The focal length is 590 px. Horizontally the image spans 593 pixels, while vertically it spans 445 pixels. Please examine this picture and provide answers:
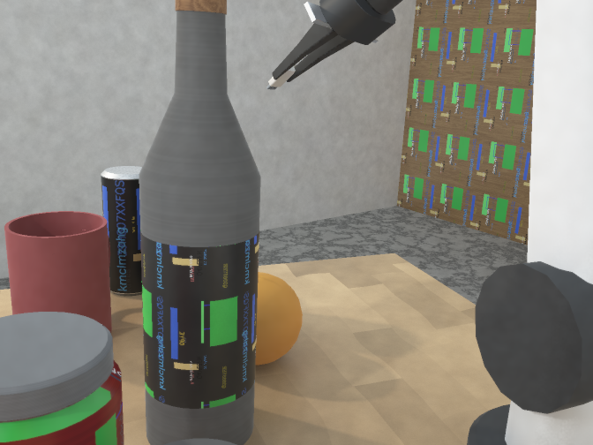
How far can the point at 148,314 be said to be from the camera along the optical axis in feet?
1.259

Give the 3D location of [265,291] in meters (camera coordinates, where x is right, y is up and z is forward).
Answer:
(-0.026, -0.057, 0.495)

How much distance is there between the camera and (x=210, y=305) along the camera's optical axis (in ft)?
1.211

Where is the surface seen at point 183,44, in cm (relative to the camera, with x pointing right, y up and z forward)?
(-6.6, 10.3, 34.9)

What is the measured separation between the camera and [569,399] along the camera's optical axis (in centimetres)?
29.8

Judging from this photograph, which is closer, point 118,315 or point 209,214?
point 209,214

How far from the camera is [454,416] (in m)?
0.457

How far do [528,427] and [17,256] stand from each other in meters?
0.413

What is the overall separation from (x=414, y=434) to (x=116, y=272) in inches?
14.26

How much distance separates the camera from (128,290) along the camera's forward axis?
2.118ft

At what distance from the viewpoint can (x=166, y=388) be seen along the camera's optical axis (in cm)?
38.7

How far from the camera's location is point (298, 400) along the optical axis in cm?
47.1

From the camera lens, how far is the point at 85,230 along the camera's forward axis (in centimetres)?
57.6

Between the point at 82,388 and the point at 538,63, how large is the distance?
0.920 ft

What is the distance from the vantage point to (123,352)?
53.4 cm

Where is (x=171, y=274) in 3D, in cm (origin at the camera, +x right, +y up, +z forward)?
(-7.5, -3.1, 36.3)

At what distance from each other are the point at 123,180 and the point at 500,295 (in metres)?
0.409

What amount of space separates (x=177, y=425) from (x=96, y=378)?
158 mm
